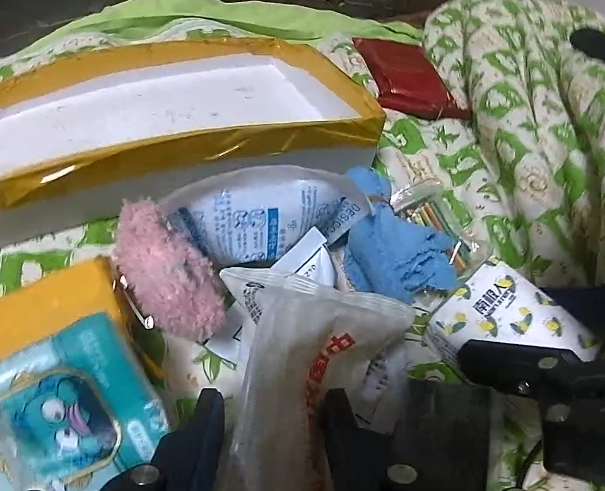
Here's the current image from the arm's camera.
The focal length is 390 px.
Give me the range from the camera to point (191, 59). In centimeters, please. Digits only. 32.0
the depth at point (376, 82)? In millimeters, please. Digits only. 344
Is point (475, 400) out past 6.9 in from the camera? No.
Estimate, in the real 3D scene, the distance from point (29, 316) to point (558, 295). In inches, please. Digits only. 9.2
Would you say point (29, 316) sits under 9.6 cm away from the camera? No.
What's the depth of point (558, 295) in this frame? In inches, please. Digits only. 6.2
